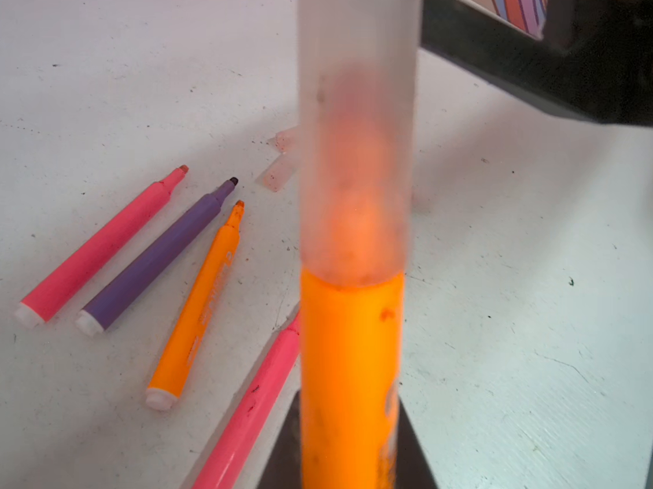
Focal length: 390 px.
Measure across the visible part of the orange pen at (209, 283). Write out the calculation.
Real span ≈ 11.9 cm
Edge pixels: (156, 409), (243, 203)
Span in pixels = √((243 - 156)² + (409 - 203)²) = 224 px
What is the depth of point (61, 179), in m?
0.254
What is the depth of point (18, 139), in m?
0.266
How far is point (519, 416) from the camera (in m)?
0.226
